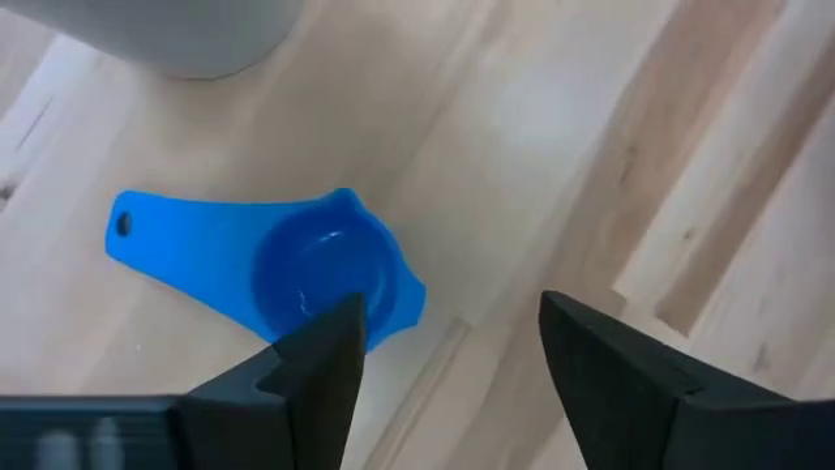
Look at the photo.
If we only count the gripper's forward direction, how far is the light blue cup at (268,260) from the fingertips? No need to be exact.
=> 2 in.
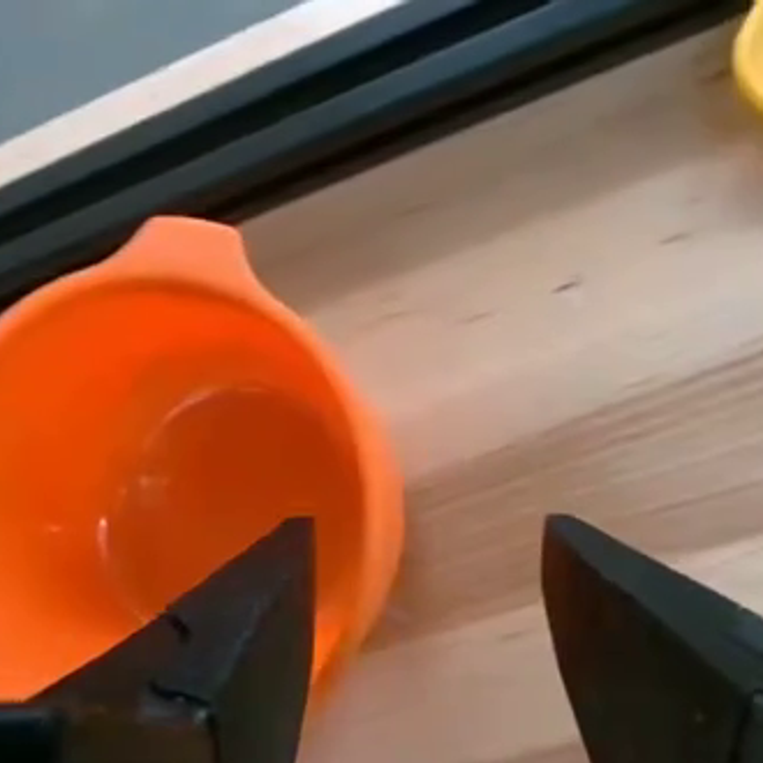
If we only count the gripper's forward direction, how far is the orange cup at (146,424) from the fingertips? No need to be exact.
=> 2 in.
